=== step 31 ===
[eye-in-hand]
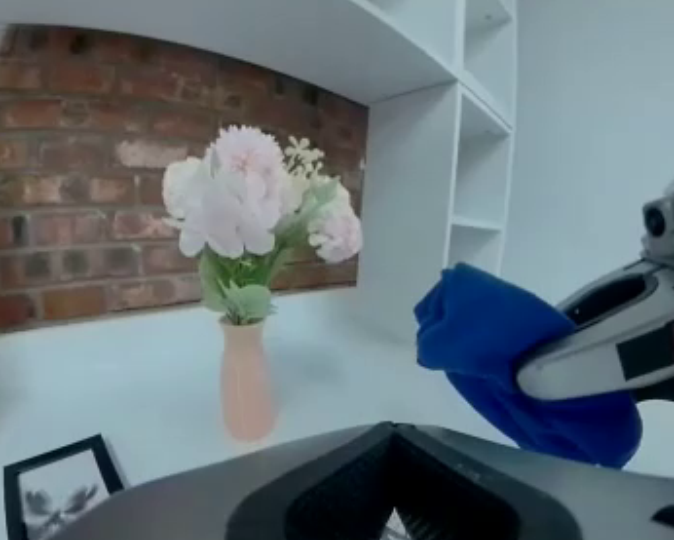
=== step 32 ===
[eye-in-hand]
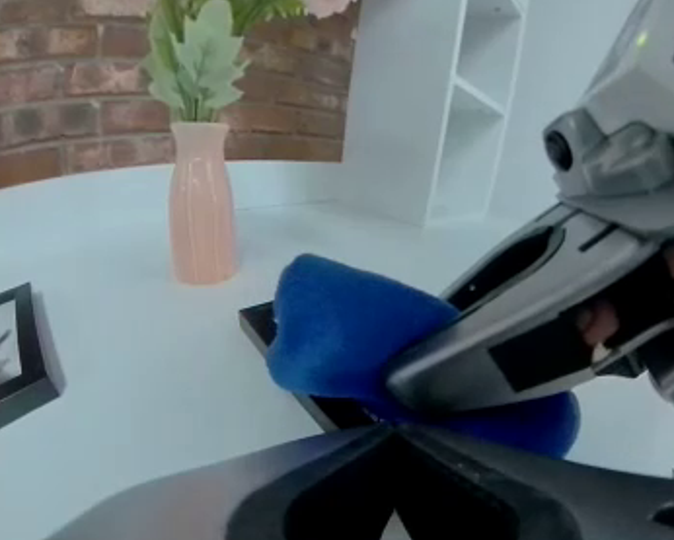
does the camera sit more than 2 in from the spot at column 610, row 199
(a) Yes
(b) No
(a)
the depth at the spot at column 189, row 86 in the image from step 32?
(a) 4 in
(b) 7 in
(b)
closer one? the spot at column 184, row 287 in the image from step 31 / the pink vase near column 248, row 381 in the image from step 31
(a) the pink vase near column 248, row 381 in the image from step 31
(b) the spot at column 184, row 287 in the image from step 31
(a)
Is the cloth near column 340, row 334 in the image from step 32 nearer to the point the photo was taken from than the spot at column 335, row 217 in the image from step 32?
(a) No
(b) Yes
(b)
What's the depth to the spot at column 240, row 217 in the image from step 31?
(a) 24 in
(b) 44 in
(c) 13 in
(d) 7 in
(d)
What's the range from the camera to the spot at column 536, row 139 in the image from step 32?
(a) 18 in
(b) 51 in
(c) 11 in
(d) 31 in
(d)
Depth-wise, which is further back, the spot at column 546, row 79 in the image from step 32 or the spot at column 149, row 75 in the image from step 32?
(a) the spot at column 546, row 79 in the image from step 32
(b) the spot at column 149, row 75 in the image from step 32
(a)
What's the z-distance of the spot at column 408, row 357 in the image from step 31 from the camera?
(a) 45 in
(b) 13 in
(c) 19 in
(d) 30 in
(c)
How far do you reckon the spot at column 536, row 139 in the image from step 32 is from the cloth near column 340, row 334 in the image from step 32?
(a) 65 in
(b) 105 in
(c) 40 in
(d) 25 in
(c)
